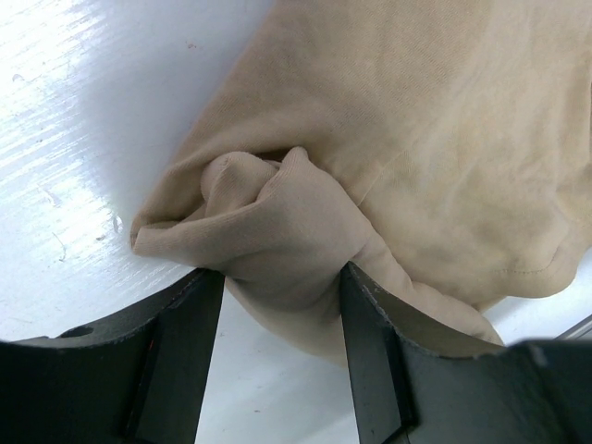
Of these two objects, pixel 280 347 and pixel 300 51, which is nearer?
pixel 300 51

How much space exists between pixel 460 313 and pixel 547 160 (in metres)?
0.097

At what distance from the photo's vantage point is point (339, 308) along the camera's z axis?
6.00 inches

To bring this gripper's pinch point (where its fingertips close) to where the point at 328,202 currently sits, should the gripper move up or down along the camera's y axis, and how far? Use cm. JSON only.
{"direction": "up", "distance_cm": 2.6}

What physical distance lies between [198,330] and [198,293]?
0.012m

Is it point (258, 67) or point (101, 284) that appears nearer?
point (258, 67)

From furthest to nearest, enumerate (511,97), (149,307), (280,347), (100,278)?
(280,347), (511,97), (100,278), (149,307)

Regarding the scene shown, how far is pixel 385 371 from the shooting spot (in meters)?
0.074

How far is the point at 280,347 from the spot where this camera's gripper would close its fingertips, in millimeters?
75

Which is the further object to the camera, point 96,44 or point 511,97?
point 511,97

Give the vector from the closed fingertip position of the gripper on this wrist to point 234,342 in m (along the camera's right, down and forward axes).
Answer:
(-0.026, 0.044, 0.040)

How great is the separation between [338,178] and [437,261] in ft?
0.295

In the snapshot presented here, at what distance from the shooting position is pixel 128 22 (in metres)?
0.106

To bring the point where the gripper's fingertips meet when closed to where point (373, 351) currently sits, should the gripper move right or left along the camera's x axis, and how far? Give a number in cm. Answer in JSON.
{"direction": "right", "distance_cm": 2.4}

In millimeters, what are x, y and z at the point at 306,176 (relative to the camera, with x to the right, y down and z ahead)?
(4, -17, 125)

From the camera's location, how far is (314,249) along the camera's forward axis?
0.132 metres

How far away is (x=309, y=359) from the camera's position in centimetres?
21.9

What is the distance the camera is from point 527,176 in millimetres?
190

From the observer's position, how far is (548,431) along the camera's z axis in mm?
32

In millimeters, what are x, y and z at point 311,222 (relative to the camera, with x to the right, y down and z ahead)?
(6, -1, 127)

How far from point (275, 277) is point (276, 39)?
82 mm

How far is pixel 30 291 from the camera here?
13.7 cm

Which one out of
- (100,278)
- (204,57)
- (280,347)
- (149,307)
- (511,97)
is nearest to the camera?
(149,307)

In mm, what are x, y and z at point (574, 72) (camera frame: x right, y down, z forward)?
(134, -73, 171)

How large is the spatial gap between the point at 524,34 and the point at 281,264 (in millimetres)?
139

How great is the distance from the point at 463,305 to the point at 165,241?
18.2 centimetres

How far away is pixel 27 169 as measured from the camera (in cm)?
11.6
